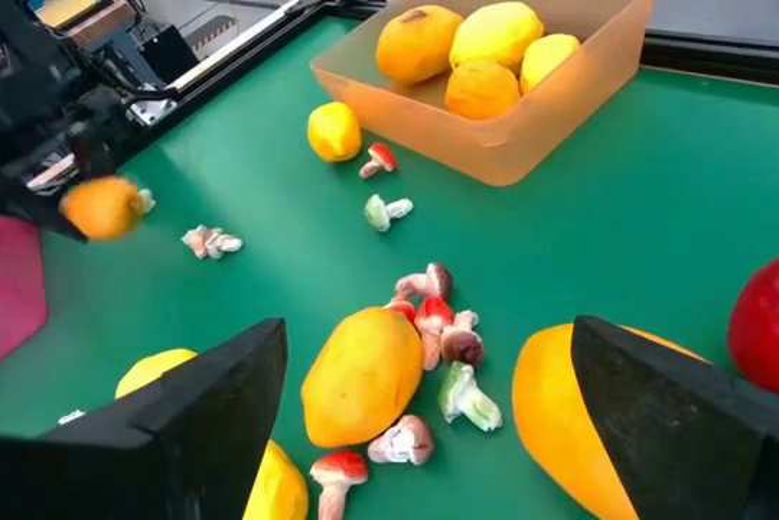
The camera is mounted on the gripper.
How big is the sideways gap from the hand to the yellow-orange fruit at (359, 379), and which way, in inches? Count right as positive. -1.0
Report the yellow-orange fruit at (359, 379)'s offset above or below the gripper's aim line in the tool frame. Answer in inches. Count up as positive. -3.2
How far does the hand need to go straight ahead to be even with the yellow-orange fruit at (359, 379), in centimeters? 10.2
